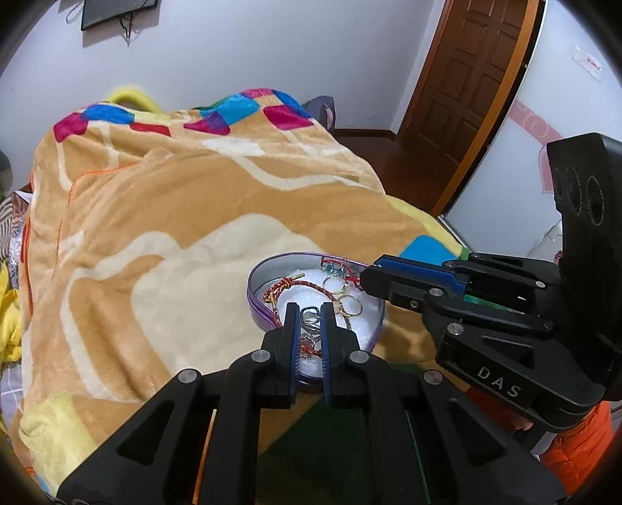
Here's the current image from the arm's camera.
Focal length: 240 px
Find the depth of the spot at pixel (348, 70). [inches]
50.6 inches.
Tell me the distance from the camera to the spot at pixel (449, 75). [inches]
Depth: 47.7 inches.
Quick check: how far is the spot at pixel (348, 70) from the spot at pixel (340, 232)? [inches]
The distance is about 63.9 inches.
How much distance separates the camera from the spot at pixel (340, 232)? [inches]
The depth is 9.5 inches.
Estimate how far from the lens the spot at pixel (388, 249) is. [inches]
Depth: 9.3 inches.
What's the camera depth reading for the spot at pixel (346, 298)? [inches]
Depth: 6.8 inches.
